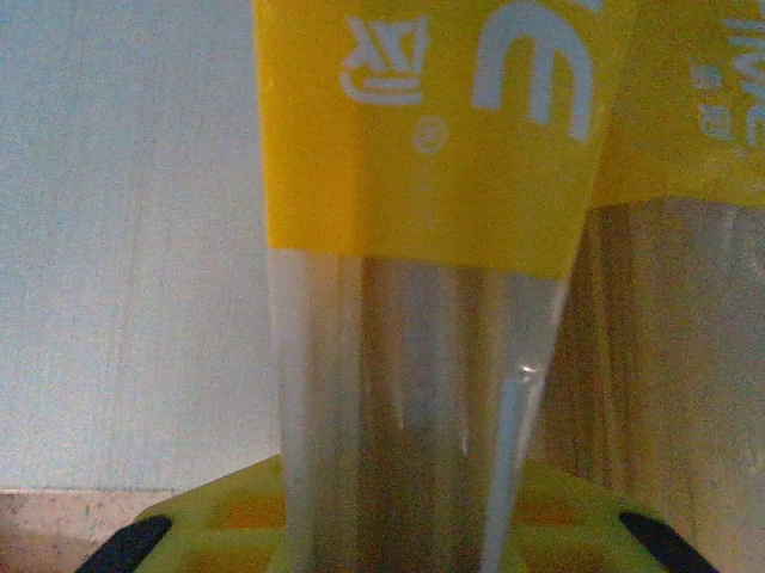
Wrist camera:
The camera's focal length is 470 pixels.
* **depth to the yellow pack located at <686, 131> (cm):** 12.2
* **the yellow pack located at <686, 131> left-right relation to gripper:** right
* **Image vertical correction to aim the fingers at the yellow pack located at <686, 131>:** up
